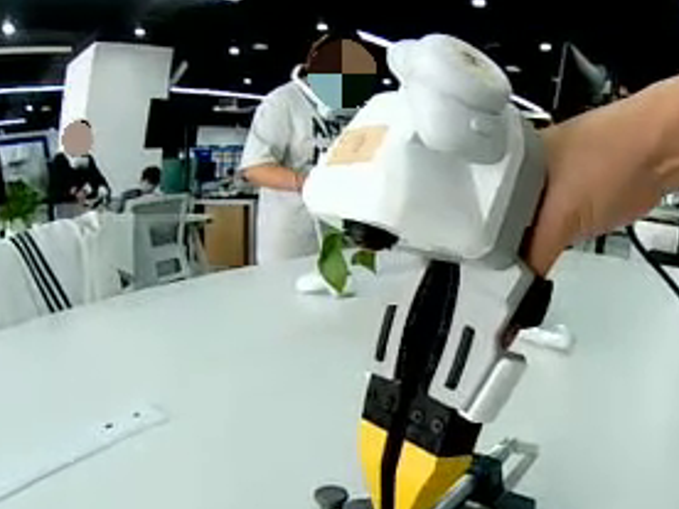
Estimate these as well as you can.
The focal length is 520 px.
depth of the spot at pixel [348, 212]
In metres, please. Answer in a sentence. Relative to the camera, the spot at pixel [348, 212] sits at a depth of 0.18m.
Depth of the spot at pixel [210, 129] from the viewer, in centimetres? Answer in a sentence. The depth of the spot at pixel [210, 129] is 655cm.
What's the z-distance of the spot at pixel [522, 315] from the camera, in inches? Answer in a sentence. The spot at pixel [522, 315] lies at roughly 8in from the camera.
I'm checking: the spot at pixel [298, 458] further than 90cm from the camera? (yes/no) No.
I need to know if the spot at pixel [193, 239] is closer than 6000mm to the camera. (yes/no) Yes.
